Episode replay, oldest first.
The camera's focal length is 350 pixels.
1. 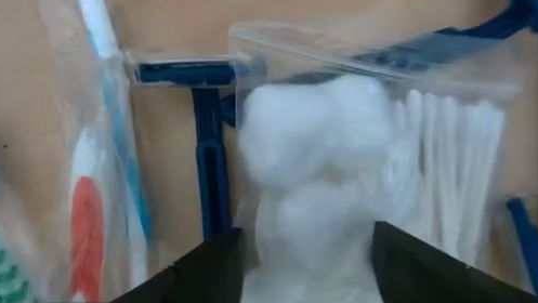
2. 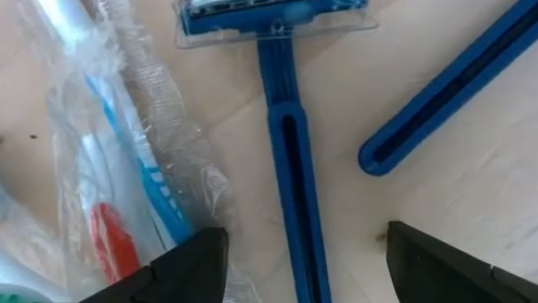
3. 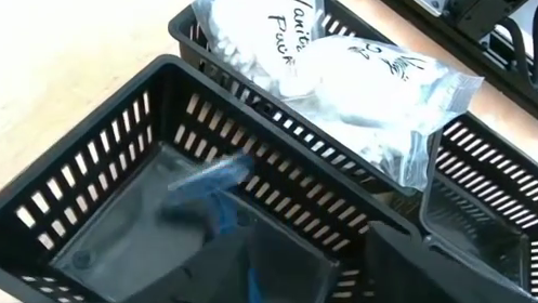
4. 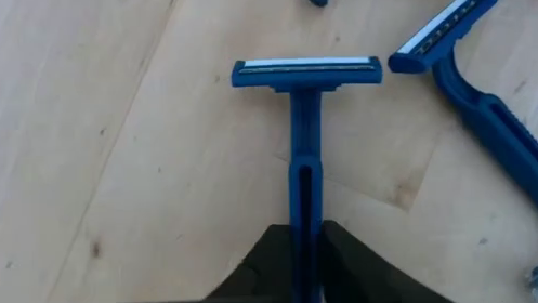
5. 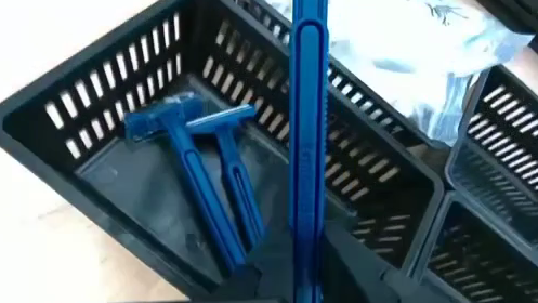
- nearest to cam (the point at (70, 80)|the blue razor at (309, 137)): blue razor at (309, 137)
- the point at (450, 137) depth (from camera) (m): 0.179
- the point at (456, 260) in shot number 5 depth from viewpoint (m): 0.193
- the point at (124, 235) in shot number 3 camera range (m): 0.168
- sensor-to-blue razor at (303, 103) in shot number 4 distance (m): 0.086
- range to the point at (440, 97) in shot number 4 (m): 0.086
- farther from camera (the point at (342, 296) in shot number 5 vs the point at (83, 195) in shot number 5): point at (83, 195) in shot number 5
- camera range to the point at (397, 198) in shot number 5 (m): 0.178
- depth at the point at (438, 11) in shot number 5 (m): 0.181
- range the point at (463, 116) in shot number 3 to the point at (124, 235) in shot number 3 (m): 0.226
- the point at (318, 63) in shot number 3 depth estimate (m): 0.197
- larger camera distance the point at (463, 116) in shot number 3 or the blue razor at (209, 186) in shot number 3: point at (463, 116) in shot number 3
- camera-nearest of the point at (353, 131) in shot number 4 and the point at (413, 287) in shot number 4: point at (413, 287) in shot number 4
